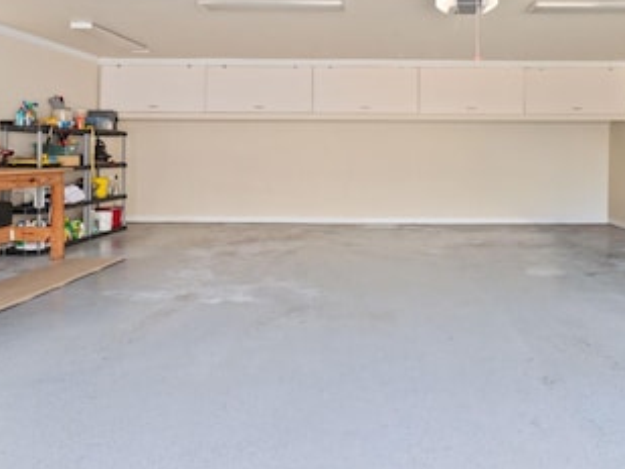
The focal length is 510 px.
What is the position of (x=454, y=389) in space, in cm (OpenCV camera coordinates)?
(67, 69, 242)

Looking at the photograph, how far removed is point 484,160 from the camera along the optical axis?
7.80 m

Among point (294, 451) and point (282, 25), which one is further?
point (282, 25)

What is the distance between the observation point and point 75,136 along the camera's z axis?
7.11 meters

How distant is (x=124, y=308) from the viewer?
3.92m

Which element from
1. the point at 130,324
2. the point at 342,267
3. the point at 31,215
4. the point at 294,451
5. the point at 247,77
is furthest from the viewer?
the point at 247,77

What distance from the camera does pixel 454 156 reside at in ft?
25.8

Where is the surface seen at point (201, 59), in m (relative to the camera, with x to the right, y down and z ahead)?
(-1.56, -2.58, 7.48)

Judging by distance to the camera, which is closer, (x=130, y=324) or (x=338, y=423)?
(x=338, y=423)

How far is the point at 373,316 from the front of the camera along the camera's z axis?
355 centimetres

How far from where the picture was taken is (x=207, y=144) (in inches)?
330

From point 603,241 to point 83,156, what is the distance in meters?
6.73

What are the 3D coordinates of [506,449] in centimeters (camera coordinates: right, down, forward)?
(72, 77, 191)

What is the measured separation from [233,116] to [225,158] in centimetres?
90

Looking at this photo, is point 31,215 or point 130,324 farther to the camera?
point 31,215

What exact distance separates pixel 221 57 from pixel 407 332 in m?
5.51

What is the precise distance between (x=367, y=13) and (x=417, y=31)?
35.6 inches

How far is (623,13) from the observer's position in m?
4.24

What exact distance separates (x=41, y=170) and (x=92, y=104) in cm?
249

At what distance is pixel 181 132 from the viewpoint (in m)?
8.38

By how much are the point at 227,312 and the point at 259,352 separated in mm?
842

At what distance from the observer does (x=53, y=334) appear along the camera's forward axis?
3.41 metres

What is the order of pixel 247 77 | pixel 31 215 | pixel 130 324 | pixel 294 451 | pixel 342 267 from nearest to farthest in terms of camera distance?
pixel 294 451 → pixel 130 324 → pixel 342 267 → pixel 31 215 → pixel 247 77
